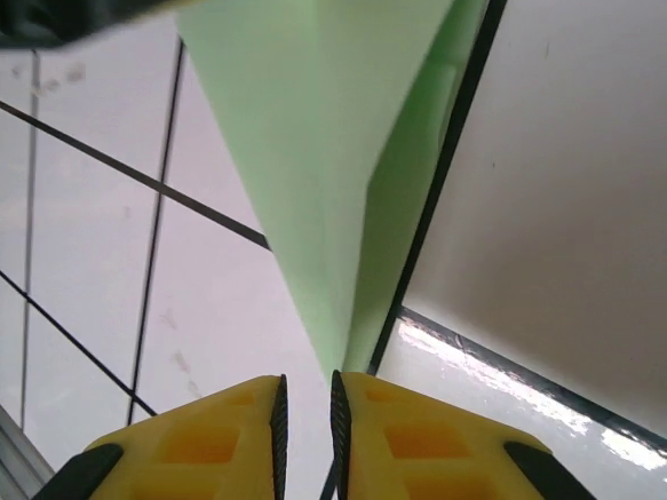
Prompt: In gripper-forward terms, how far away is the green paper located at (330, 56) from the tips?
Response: 6.4 centimetres

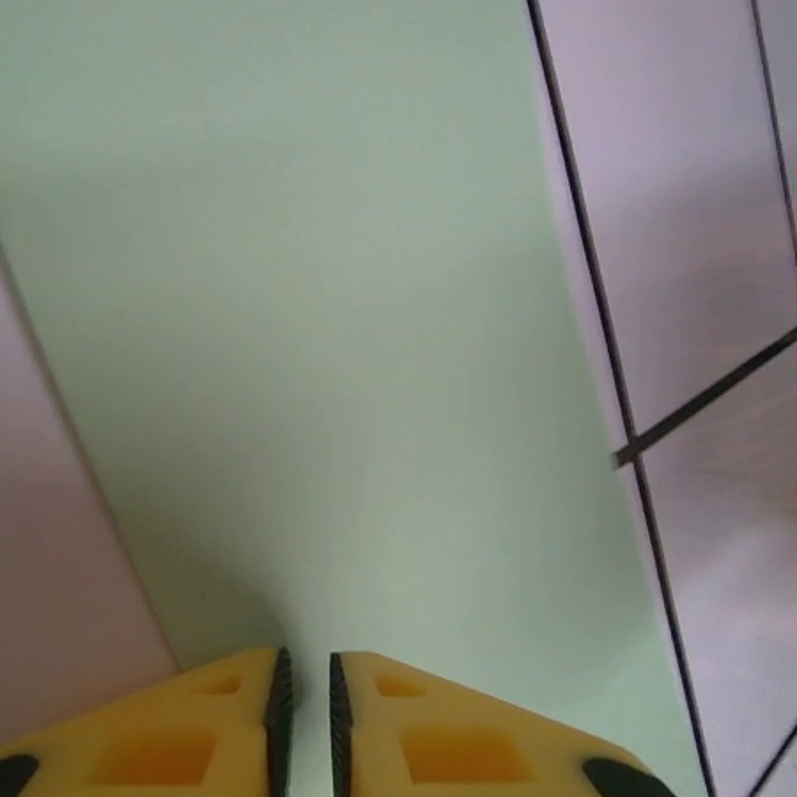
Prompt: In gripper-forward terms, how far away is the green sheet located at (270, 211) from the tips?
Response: 3.2 centimetres

